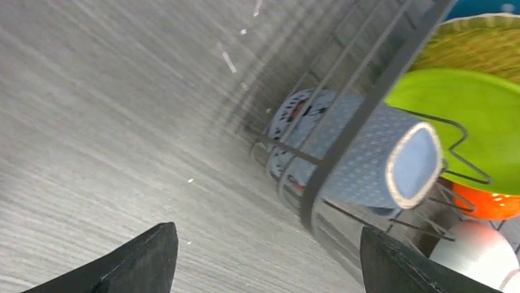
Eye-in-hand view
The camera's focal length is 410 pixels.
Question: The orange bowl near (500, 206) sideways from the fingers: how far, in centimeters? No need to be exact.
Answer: 22 cm to the right.

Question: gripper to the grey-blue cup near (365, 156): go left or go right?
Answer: Right.

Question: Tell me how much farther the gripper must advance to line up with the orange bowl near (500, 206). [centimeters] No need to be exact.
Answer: 15 cm.

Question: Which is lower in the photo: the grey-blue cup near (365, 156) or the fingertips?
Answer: The fingertips.

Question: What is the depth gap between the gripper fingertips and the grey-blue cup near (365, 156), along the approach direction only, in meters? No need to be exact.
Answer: 0.06 m.

